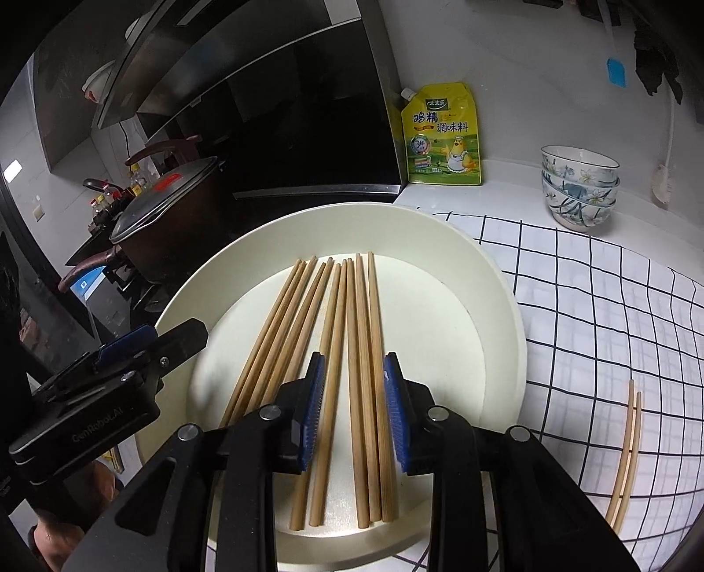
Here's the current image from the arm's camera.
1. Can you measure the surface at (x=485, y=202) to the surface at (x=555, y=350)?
25.3 cm.
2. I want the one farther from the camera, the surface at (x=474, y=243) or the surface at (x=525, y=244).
The surface at (x=525, y=244).
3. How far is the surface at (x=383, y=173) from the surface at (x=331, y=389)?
36.4 cm.
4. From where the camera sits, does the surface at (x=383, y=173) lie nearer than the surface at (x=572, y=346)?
No.
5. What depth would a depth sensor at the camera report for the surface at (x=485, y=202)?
35.0 cm.
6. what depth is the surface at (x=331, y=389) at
18.9 cm.
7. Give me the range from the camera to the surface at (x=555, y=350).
18.3 cm.
